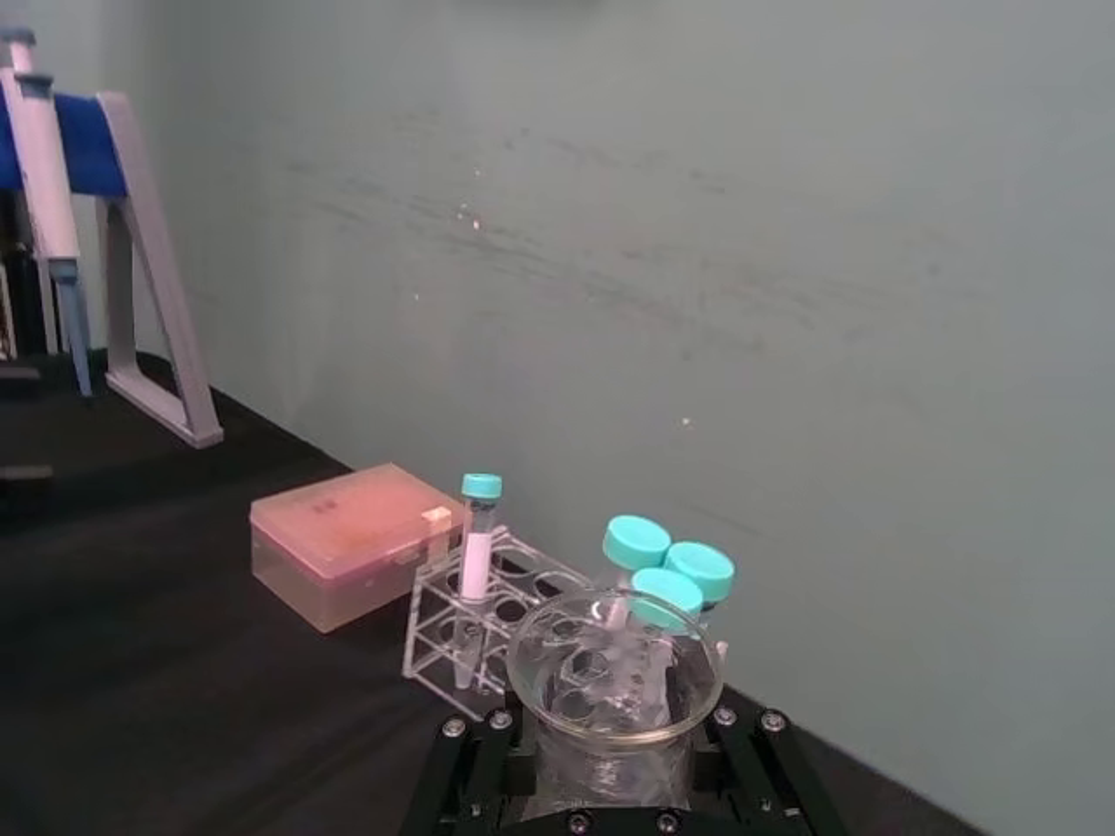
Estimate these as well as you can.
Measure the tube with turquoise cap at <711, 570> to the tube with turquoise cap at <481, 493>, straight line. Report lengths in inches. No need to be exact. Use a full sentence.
The real-world distance between the tube with turquoise cap at <711, 570> and the tube with turquoise cap at <481, 493> is approximately 5 inches.
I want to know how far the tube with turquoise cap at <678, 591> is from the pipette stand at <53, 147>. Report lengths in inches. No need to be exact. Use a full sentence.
The 3D distance between the tube with turquoise cap at <678, 591> and the pipette stand at <53, 147> comes to 20 inches.
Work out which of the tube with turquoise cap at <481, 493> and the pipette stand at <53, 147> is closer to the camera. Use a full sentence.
Of the two, the tube with turquoise cap at <481, 493> and the pipette stand at <53, 147>, the one nearest the camera is the tube with turquoise cap.
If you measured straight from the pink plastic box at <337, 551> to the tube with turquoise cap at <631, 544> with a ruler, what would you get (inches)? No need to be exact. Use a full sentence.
The direct distance between the pink plastic box at <337, 551> and the tube with turquoise cap at <631, 544> works out to 7 inches.
